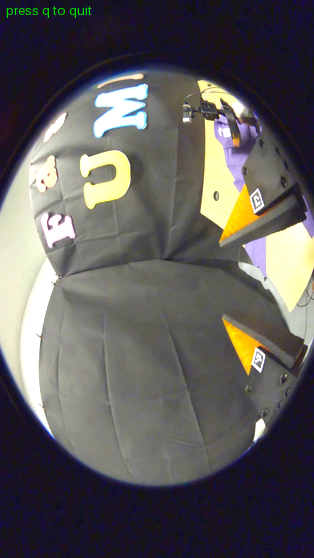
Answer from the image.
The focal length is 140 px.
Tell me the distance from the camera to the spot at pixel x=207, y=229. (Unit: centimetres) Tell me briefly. It's roughly 103.9 cm from the lens.
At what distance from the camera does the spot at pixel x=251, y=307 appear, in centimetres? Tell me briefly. 82.9 cm.
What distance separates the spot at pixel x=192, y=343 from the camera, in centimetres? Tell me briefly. That's 69.9 cm.
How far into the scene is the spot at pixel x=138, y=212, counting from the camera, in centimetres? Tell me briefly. Somewhere near 87.0 cm.
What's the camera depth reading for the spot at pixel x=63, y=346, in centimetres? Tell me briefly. I'd estimate 63.3 cm.
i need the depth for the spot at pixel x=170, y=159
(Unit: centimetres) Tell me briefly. Maybe 59.7 cm.
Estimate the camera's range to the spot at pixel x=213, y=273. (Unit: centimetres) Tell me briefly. The depth is 112.0 cm.
